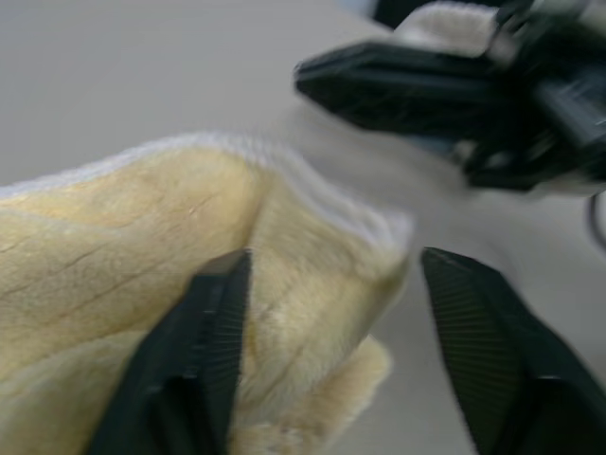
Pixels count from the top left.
farther of the spot at x=456, y=25 and the spot at x=378, y=113	The spot at x=456, y=25.
farther of the spot at x=540, y=94 and the spot at x=515, y=151	The spot at x=515, y=151.
farther of the spot at x=571, y=45 and the spot at x=490, y=144	The spot at x=490, y=144.
measured depth of the spot at x=459, y=92	127 millimeters.
est. distance the spot at x=459, y=92 to the spot at x=515, y=151	34 millimeters.
